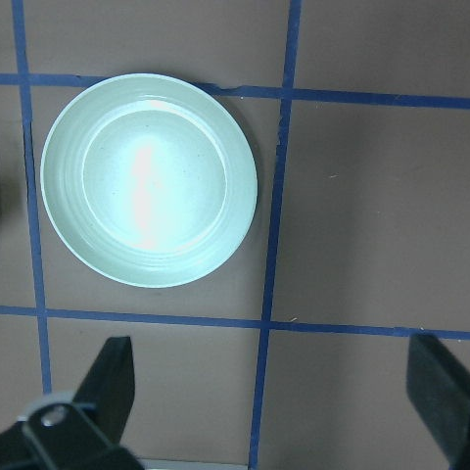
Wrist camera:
How far does the hand have to reach forward to get level with the pale mint-green plate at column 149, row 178? Reply in plain English. Answer: Roughly 11.0 in ahead of the tips.
Tell me whether the pale mint-green plate is left or right of the end effector. Reply in plain English. Answer: Left, I think.
